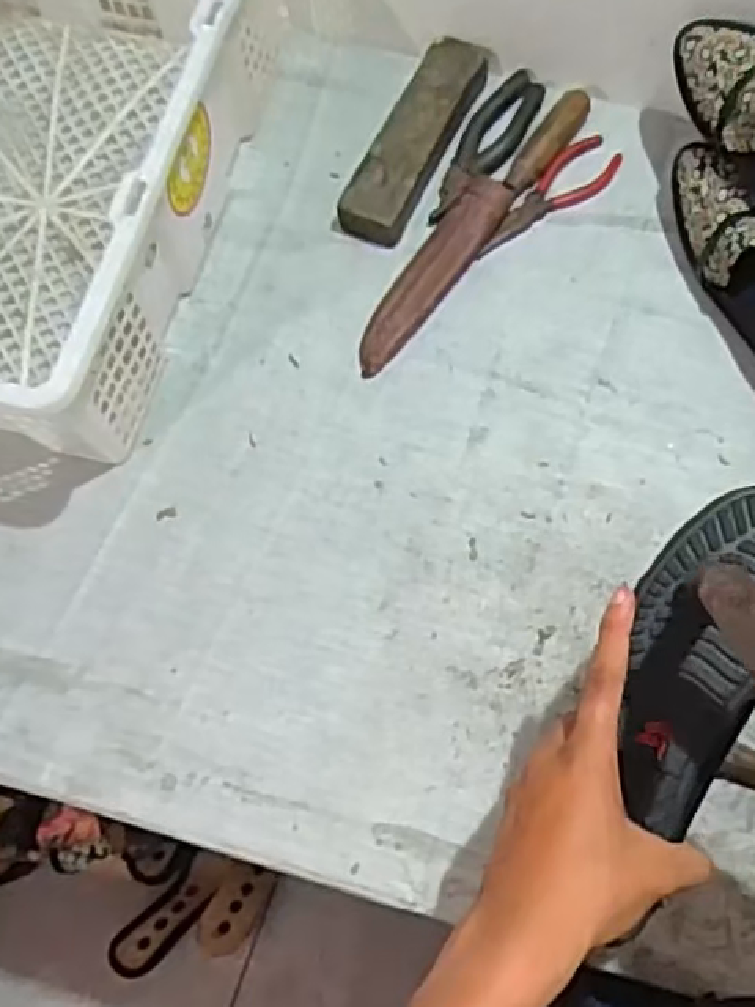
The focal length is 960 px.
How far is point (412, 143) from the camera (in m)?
0.800
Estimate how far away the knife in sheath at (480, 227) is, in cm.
80.3
